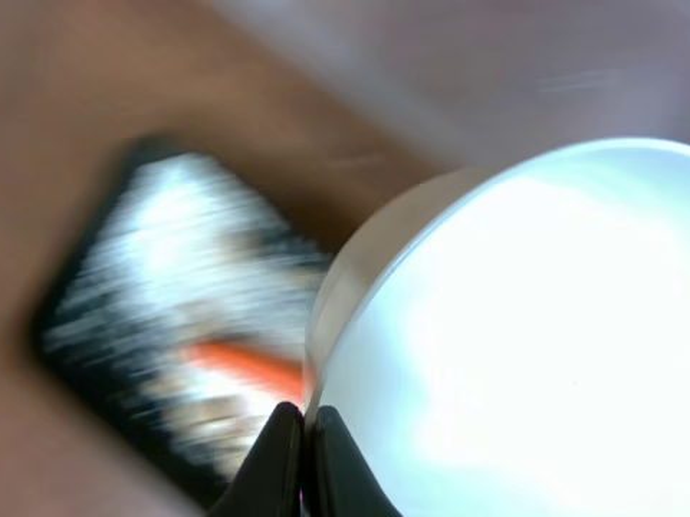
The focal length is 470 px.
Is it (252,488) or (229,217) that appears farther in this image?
(229,217)

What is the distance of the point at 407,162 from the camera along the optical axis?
298mm

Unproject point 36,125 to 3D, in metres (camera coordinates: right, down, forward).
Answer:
(-0.237, -0.102, 0.338)

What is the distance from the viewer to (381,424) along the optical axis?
12.5 cm

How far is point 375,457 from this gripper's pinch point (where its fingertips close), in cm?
4.1

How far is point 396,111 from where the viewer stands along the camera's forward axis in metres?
0.296

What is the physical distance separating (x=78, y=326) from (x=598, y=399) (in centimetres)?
34.6

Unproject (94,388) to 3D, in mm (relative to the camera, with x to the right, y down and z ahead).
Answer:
(-193, 100, 342)

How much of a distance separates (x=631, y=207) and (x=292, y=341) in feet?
0.774

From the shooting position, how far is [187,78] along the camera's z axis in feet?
1.040

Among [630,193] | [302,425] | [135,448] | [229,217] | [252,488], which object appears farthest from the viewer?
[135,448]

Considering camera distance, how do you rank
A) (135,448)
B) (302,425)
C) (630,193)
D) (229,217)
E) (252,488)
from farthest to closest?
(135,448)
(229,217)
(630,193)
(302,425)
(252,488)

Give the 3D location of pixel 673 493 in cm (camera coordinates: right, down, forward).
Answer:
(8.2, 5.9, 12.3)

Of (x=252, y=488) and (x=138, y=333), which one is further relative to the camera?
(x=138, y=333)

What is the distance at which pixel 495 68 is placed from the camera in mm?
285

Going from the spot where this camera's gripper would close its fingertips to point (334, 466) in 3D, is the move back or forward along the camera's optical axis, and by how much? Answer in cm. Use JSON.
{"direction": "back", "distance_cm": 2.9}

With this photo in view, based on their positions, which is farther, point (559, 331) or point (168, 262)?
point (168, 262)

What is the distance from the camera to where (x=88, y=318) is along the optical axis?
13.36 inches

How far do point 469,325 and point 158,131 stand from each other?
280 millimetres

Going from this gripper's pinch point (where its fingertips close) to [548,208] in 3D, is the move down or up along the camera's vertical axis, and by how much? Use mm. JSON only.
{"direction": "up", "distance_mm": 46}

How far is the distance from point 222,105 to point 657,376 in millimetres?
285

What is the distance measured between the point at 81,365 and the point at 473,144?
323 mm

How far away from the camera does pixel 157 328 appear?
13.03 inches

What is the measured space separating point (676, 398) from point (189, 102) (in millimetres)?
309

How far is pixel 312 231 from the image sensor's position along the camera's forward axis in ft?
1.015

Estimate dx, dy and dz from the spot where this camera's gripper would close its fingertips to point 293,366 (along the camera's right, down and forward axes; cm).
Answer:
(-2.6, 4.0, 22.1)

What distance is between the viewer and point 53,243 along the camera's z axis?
13.44 inches
